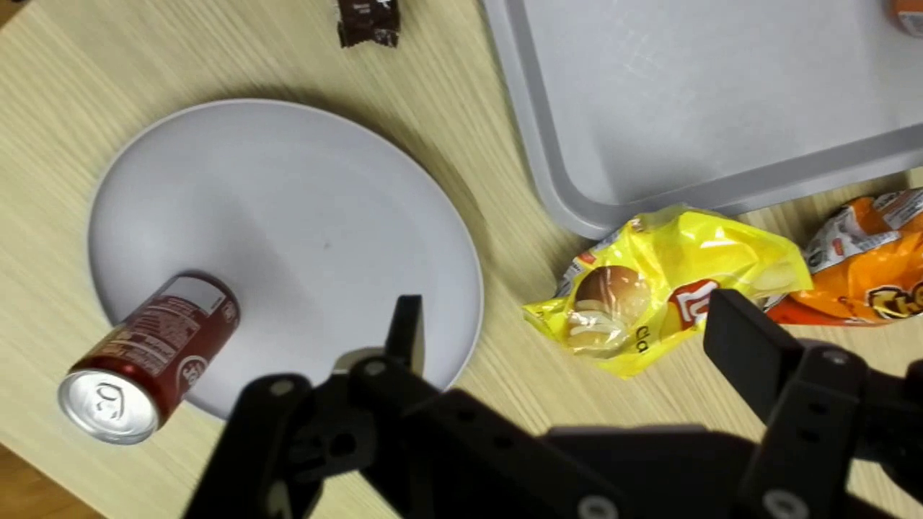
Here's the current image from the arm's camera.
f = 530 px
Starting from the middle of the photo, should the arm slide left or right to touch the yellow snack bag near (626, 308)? right
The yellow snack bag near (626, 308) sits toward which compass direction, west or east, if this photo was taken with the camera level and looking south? west
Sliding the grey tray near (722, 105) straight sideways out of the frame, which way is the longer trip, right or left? left
